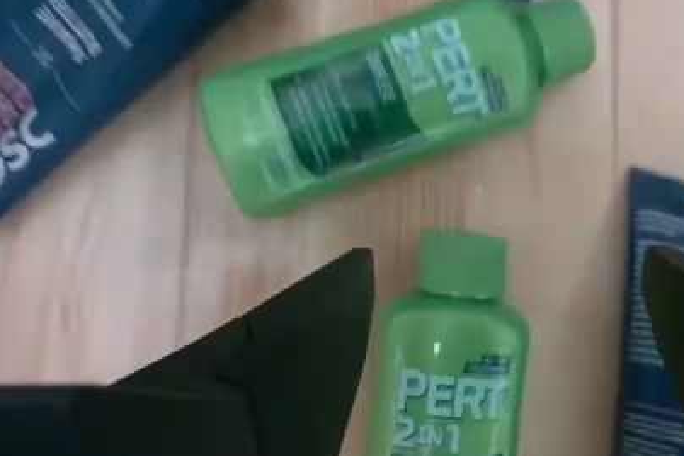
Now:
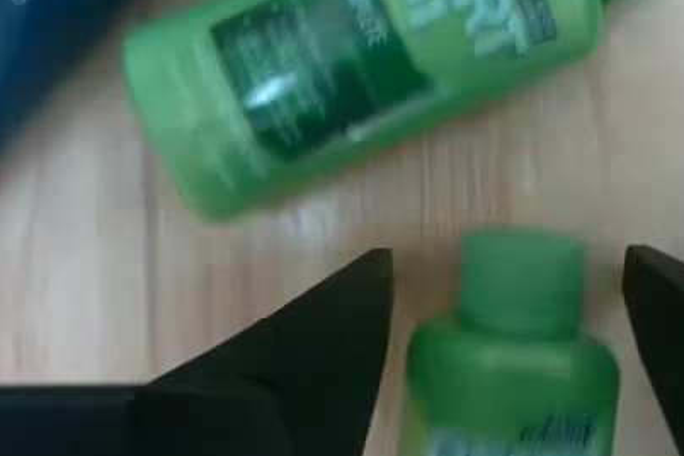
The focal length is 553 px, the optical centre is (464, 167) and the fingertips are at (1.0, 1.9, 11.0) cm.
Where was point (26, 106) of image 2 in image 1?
[96, 125]
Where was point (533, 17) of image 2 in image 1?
[493, 93]
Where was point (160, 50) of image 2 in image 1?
[232, 91]
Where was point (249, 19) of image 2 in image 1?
[299, 77]
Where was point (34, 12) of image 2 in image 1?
[133, 56]
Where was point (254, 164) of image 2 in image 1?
[294, 176]
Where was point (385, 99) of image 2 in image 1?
[390, 139]
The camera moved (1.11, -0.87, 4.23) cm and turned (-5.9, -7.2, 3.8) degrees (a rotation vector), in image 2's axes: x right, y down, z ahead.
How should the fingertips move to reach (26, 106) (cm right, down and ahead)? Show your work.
Same point in image 1: (96, 125)
Lens distortion: small
With the camera's turn undone = (96, 125) rotated by (5.9, 7.2, -3.8) degrees = (182, 93)
Parallax in x = 182 − 26 = 156 px
Pixels from centre = 182 − 464 = -282 px
Depth = (focal length × move right − pixels from centre × move ahead) ÷ parallax = (553 × 1.11 − (-282) × 4.23) ÷ 156 = (613.83 − (-1192.86)) ÷ 156 = 1806.69 ÷ 156 = 11.6 cm
Right of the camera = (x − centre x) × depth ÷ focal length = (26 − 464) × 11.6 ÷ 553 = -9.2 cm
Down from the camera = (y − centre y) × depth ÷ focal length = (106 − 167) × 11.6 ÷ 553 = -1.3 cm
From the fingertips = (right, down, depth) − fingertips = (-9.2, -1.3, 11.6) − (1.0, 1.9, 11.0) = (-10.2, -3.2, 0.6) cm
Between the fingers? no
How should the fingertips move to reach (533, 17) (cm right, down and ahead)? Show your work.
Same point in image 1: (493, 93)
Lens distortion: small
With the camera's turn undone = (493, 93) rotated by (5.9, 7.2, -3.8) degrees = (558, 28)
Parallax in x = 558 − 533 = 25 px
Pixels from centre = 558 − 464 = 94 px
Depth = (focal length × move right − pixels from centre × move ahead) ÷ parallax = (553 × 1.11 − 94 × 4.23) ÷ 25 = (613.83 − 397.62) ÷ 25 = 216.21 ÷ 25 = 8.6 cm
Right of the camera = (x − centre x) × depth ÷ focal length = (533 − 464) × 8.6 ÷ 553 = 1.1 cm
Down from the camera = (y − centre y) × depth ÷ focal length = (17 − 167) × 8.6 ÷ 553 = -2.3 cm
From the fingertips = (right, down, depth) − fingertips = (1.1, -2.3, 8.6) − (1.0, 1.9, 11.0) = (0.1, -4.2, -2.4) cm
Between the fingers? no
